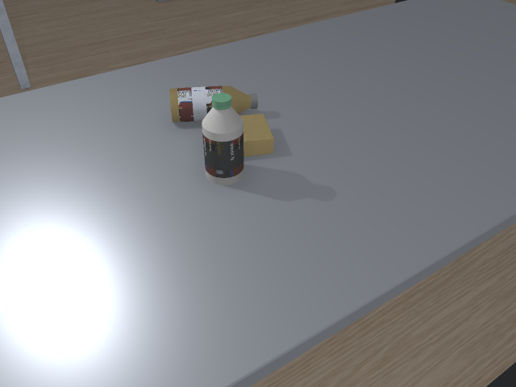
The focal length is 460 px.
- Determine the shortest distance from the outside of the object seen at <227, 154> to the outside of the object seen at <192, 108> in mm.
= 121
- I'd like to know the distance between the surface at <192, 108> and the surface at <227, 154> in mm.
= 197
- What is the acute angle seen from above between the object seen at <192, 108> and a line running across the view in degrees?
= 7
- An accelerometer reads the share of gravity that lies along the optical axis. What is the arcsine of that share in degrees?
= 40
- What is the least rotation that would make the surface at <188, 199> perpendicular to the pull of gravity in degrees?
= 0
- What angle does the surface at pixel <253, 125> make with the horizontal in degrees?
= 0
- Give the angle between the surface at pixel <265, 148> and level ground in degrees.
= 90
